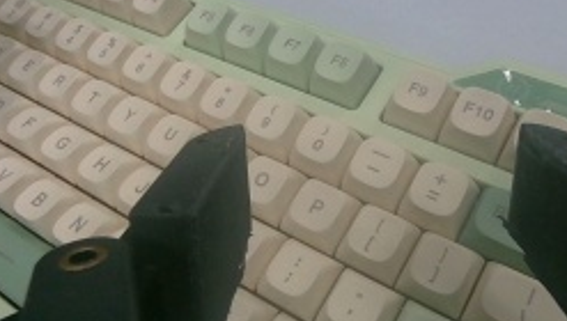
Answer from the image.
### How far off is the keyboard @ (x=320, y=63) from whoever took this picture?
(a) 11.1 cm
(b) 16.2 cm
(b) 16.2 cm

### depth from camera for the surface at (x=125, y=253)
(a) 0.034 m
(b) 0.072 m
(b) 0.072 m

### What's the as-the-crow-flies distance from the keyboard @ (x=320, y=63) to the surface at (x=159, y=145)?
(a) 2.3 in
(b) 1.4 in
(a) 2.3 in

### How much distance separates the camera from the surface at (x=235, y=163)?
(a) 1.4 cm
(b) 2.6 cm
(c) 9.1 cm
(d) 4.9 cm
(c) 9.1 cm

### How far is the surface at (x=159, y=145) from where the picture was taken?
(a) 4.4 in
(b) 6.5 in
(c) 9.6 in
(b) 6.5 in

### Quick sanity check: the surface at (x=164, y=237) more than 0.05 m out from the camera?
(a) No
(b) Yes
(b) Yes

